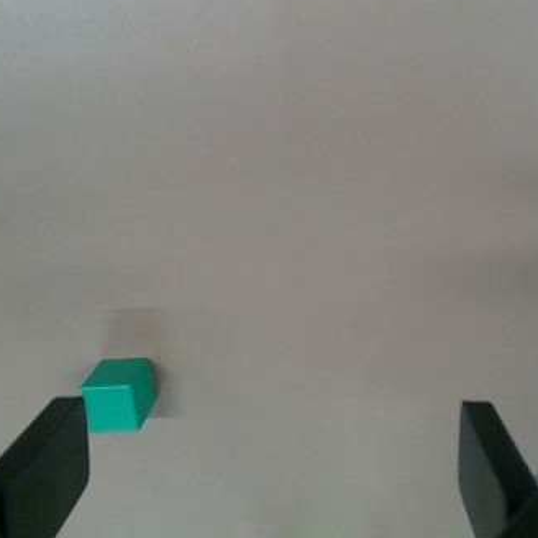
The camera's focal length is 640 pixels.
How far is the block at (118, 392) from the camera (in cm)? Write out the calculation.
Actual span: about 6.5 cm
Opposite edges: (116, 360), (121, 431)
Apparent span = sqrt((121 - 116)^2 + (431 - 360)^2) = 71 px
Distance from the camera = focal length * actual span / apparent span = 640 * 6.5 / 71 = 58.6 cm
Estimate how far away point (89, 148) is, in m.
0.568
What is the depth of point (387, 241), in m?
0.571
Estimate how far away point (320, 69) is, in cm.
53.7
